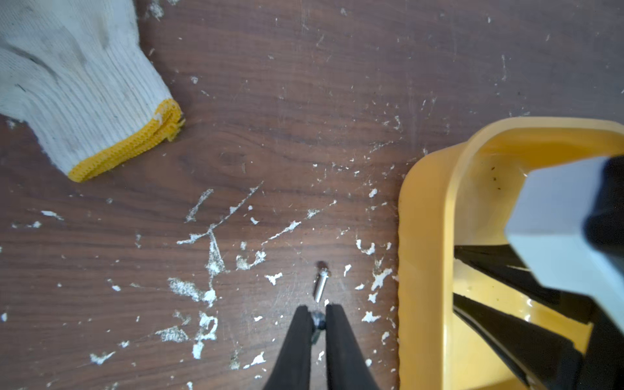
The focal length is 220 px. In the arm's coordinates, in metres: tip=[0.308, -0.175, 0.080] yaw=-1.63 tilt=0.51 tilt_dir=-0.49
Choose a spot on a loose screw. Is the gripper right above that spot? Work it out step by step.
Loose screw: at (320, 283)
Spot straight below the gripper: (293, 264)
Offset right in the image ≈ 0.020 m
Offset up in the image ≈ -0.015 m
Image right, in the arm's axes = (cos(yaw), sin(yaw)) = (cos(-1.63), sin(-1.63)) = (-0.059, -0.998)
Image up, in the arm's axes = (-sin(yaw), cos(yaw)) = (0.998, -0.059)
Move = offset right × image right + offset up × image up = 0.020 × (-0.059, -0.998) + (-0.015) × (0.998, -0.059) = (-0.016, -0.019) m
New position = tip + move = (0.308, -0.175) + (-0.016, -0.019) = (0.292, -0.194) m
Distance to move = √((-0.016)² + (-0.019)²) = 0.025 m
Lined up (within 0.02 m)? 0.025 ≥ 0.02, so no
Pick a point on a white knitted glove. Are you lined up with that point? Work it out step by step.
White knitted glove: at (77, 84)
Spot straight below the gripper: (293, 264)
Offset right in the image ≈ -0.125 m
Offset up in the image ≈ 0.109 m
Image right, in the arm's axes = (cos(yaw), sin(yaw)) = (cos(-1.63), sin(-1.63)) = (-0.059, -0.998)
Image up, in the arm's axes = (-sin(yaw), cos(yaw)) = (0.998, -0.059)
Move = offset right × image right + offset up × image up = -0.125 × (-0.059, -0.998) + 0.109 × (0.998, -0.059) = (0.116, 0.118) m
New position = tip + move = (0.308, -0.175) + (0.116, 0.118) = (0.424, -0.057) m
Distance to move = √(0.116² + 0.118²) = 0.165 m
Lined up (within 0.02 m)? 0.165 ≥ 0.02, so no
